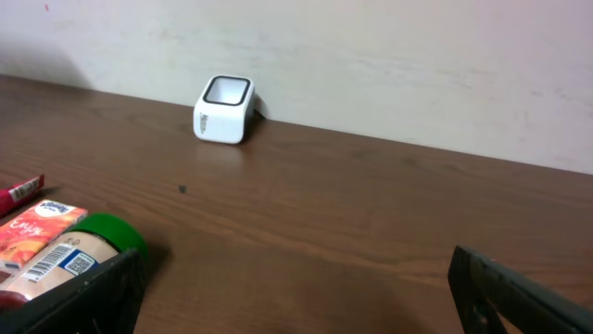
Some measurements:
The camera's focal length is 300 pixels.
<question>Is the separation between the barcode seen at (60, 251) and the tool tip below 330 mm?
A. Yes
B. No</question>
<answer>A</answer>
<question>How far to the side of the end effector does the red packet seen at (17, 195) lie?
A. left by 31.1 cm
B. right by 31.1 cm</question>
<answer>A</answer>
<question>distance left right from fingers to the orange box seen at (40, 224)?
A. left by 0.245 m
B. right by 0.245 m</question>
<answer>A</answer>
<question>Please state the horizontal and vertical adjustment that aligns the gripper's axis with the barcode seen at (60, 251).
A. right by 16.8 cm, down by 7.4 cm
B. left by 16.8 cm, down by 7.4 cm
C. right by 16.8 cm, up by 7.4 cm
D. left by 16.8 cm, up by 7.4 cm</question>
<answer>B</answer>
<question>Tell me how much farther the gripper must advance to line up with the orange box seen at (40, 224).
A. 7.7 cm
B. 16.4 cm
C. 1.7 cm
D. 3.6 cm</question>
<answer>B</answer>
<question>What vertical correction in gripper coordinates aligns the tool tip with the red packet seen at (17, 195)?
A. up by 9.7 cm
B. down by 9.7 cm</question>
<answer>B</answer>
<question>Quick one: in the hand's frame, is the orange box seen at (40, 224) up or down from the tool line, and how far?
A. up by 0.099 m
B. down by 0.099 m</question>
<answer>B</answer>
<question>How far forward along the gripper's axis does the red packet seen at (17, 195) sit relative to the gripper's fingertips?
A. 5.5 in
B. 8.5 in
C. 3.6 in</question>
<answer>B</answer>
